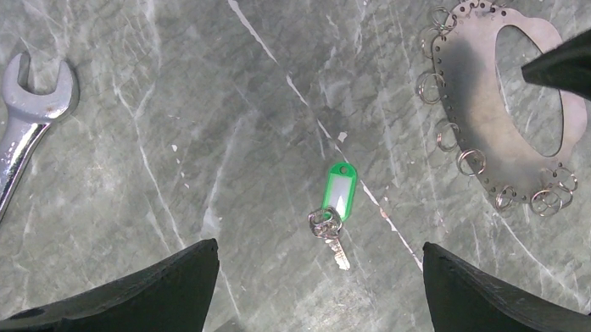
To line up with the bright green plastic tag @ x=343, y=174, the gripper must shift right.
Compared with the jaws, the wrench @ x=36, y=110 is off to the left.
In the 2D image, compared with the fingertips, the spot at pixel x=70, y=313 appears lower.
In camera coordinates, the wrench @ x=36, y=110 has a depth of 258 mm.
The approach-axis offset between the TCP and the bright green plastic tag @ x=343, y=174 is 121 mm.
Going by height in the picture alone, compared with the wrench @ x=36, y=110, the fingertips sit lower.
